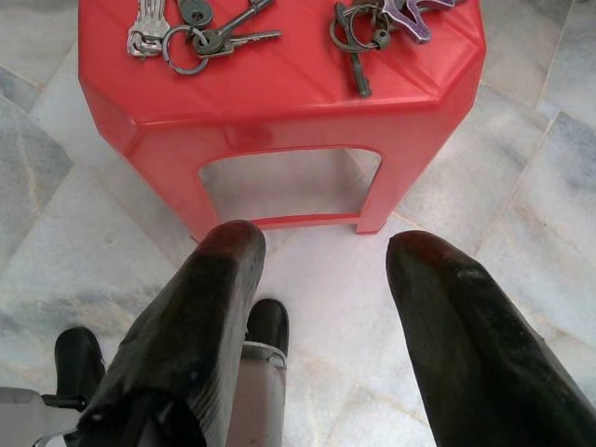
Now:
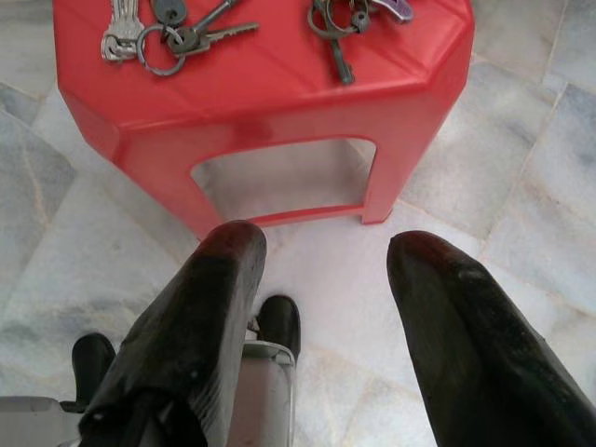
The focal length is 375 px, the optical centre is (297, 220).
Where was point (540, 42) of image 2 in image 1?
[536, 69]
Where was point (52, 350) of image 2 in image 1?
[34, 342]
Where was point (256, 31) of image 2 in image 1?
[279, 39]
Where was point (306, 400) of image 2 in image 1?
[290, 406]
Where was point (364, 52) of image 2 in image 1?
[381, 68]
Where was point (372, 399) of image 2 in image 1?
[356, 407]
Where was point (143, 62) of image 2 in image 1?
[167, 60]
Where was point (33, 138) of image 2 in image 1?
[31, 125]
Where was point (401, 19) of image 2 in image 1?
[420, 39]
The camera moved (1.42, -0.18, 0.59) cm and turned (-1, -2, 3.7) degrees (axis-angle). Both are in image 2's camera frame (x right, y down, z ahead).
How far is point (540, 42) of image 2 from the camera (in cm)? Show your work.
Same point in image 1: (536, 69)
Lens distortion: small
Without the rotation = (536, 69) rotated by (1, 2, -3.7) degrees = (546, 42)
Shift in x = 546 − 540 = 6 px, too small to triangulate
Estimated depth ≈ 69.5 cm
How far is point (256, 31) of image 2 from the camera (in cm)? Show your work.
Same point in image 1: (279, 39)
Lens distortion: small
Without the rotation = (279, 39) rotated by (1, 2, -3.7) degrees = (280, 32)
Shift in x = 280 − 256 = 24 px
Pixels from centre = 280 − 297 = -17 px
Depth = (focal length × move right − pixels from centre × move ahead) / shift = (375 × 1.42 − (-17) × 0.59) / 24 = (532.5 − (-10.03)) / 24 = 542.53 / 24 = 22.6 cm
